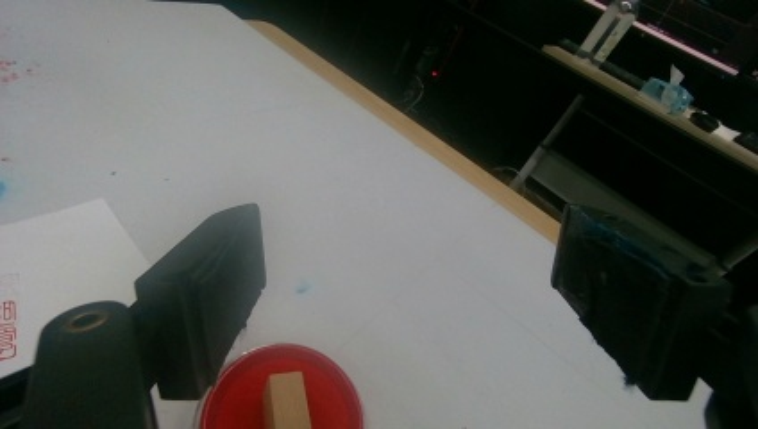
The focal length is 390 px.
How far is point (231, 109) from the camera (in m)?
0.39
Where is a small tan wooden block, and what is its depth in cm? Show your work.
Position in the image: (285, 399)
Endpoints: (265, 402), (306, 399)
Size in the image = sqrt((306 - 265)^2 + (402 - 399)^2) = 41 px
Real size: about 1.7 cm
Distance from the camera = focal length * real size / size in the image = 390 * 1.7 / 41 = 16.2 cm
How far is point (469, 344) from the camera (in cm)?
27.4
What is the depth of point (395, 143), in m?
0.46
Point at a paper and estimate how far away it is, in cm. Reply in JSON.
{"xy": [72, 260], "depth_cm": 21.4}
